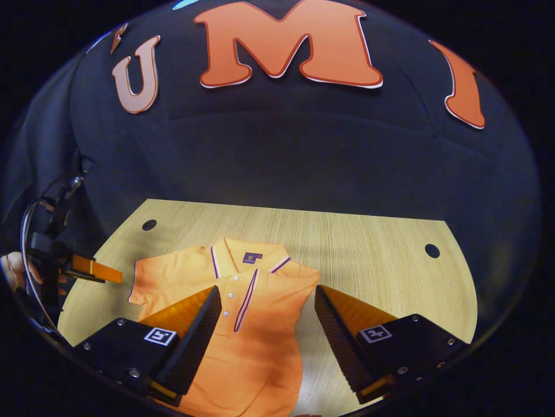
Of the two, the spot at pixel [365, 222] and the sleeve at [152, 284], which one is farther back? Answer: The spot at pixel [365, 222].
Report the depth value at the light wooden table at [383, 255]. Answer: Around 37.9 cm.
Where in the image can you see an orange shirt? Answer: [244, 324]
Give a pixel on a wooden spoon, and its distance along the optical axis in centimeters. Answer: Not found.
